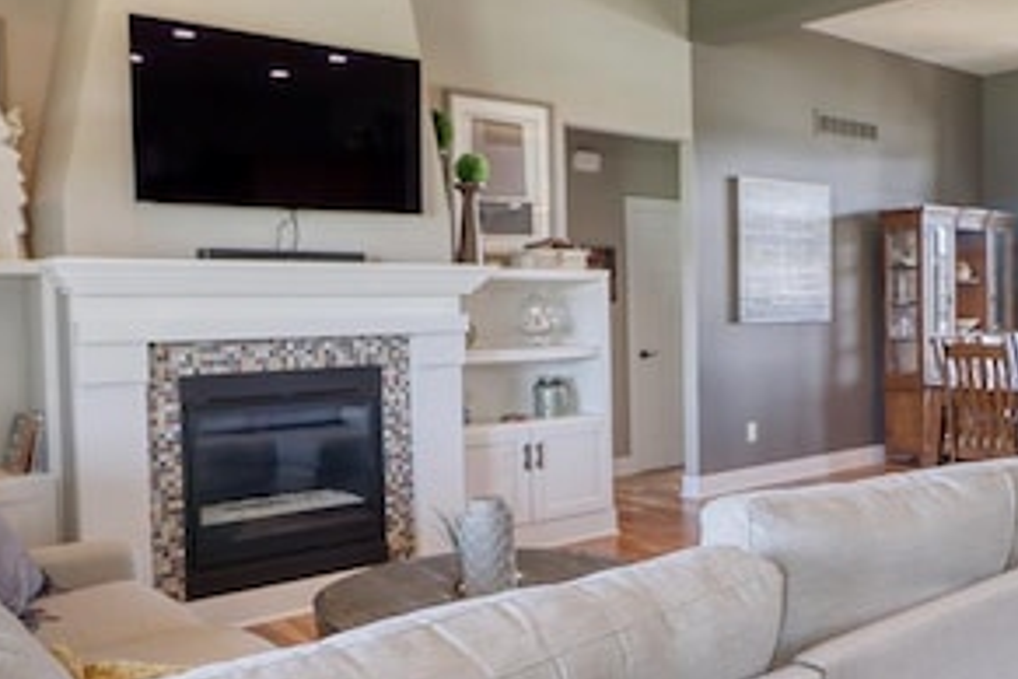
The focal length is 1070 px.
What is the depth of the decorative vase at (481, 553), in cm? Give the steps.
Edges: (485, 495), (485, 595)
Real span ~ 24.9 cm
Span in pixels = 595 - 495 = 100 px
Distance from the camera = focal length * real span / span in pixels = 1070 * 24.9 / 100 = 266.4 cm
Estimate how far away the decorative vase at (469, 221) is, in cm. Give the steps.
Edges: (468, 179), (467, 264)
Real span ~ 39.3 cm
Span in pixels = sqrt((468 - 467)**2 + (264 - 179)**2) = 85 px
Distance from the camera = focal length * real span / span in pixels = 1070 * 39.3 / 85 = 494.7 cm
